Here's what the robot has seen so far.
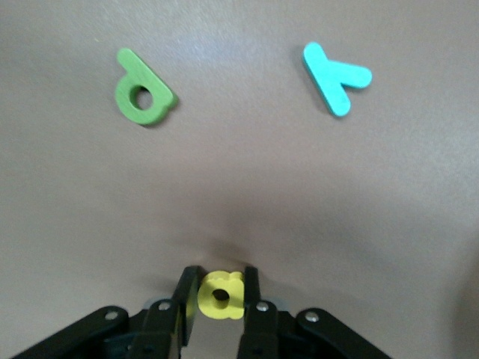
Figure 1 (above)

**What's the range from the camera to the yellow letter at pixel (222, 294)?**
Looks like 0.158 metres.

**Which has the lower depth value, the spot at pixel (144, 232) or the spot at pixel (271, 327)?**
The spot at pixel (271, 327) is closest.

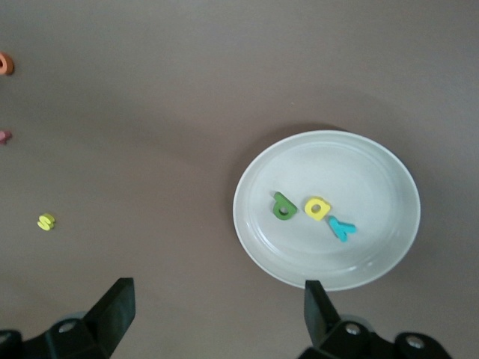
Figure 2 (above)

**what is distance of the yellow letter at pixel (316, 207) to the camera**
The camera is 0.335 metres from the yellow letter at pixel (316, 207).

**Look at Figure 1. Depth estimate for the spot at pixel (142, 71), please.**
Maybe 0.134 metres.

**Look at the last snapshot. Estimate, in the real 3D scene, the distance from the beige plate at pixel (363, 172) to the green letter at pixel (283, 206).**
Around 0.094 metres, point to point.

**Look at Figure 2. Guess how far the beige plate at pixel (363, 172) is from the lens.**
Its depth is about 0.309 metres.

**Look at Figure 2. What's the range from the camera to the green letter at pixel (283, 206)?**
About 0.337 metres from the camera.

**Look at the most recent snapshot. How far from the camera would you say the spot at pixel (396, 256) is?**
I'd estimate 0.319 metres.

